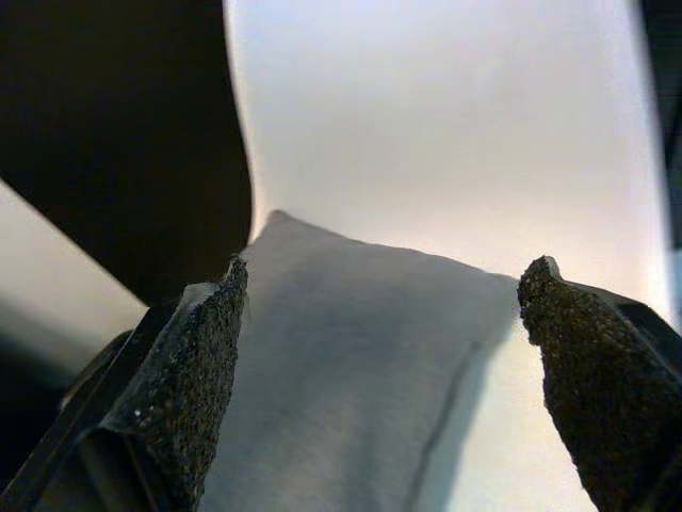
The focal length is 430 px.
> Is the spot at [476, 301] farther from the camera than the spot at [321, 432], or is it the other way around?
The spot at [476, 301] is deeper.
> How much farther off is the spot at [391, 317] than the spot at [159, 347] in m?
The spot at [391, 317] is 0.283 metres farther back.
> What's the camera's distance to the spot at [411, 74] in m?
It's roughly 0.335 metres from the lens.
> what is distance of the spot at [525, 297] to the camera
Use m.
It's about 0.107 metres away.
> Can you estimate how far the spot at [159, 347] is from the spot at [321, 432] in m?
approx 0.244 metres
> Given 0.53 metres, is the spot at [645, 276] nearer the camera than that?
yes
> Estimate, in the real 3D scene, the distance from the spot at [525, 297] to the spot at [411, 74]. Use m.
About 0.272 metres.
